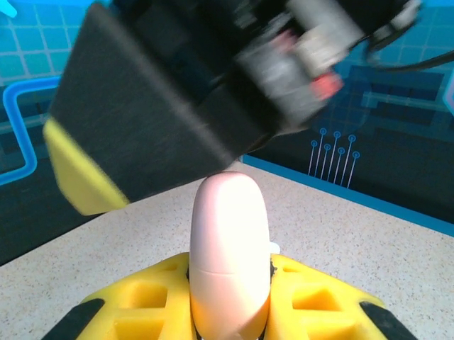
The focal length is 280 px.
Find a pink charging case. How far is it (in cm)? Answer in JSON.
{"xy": [228, 269], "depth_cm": 6.0}
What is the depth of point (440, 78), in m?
0.520
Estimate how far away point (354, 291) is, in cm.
6.4
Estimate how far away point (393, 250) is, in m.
0.514
